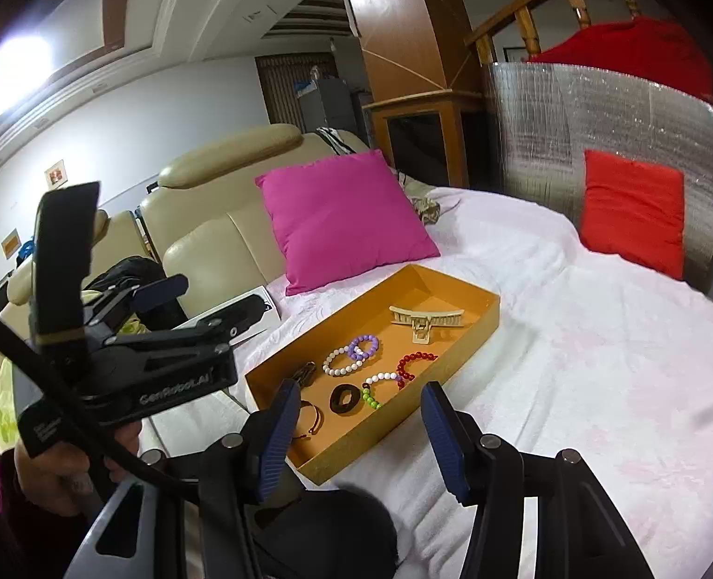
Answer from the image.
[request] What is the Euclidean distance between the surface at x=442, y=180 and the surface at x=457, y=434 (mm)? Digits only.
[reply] 1129
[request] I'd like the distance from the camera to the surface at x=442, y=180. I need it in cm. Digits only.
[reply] 105.5
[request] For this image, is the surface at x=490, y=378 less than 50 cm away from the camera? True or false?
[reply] true
